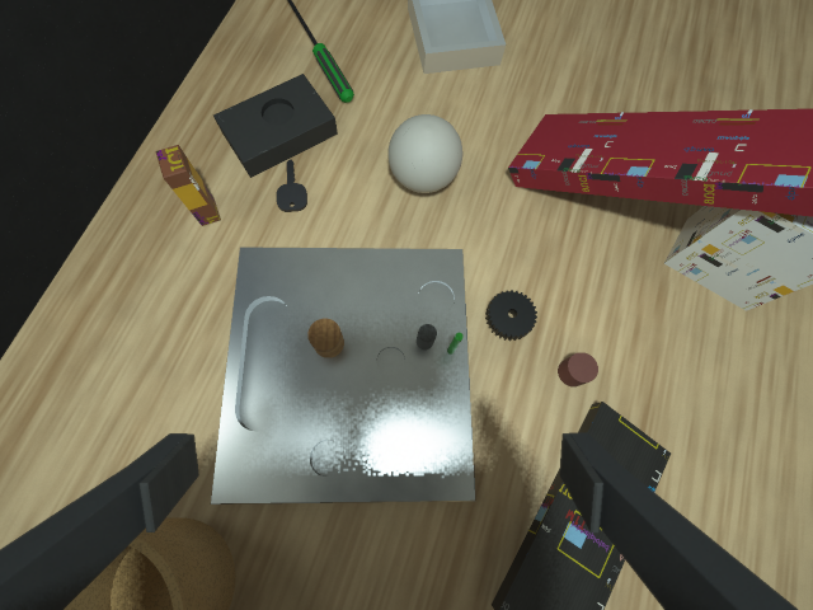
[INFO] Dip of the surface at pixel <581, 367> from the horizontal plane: 0°
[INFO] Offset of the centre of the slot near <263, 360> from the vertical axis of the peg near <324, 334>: 46mm
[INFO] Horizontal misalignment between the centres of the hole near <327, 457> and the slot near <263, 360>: 79mm
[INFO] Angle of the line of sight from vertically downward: 18°
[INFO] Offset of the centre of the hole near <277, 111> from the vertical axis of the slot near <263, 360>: 199mm
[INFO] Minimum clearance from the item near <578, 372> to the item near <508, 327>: 31mm
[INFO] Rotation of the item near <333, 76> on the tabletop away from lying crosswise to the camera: 62°
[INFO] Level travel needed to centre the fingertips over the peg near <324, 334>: 84mm
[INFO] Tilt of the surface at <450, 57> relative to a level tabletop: 89°
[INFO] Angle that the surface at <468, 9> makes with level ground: 0°
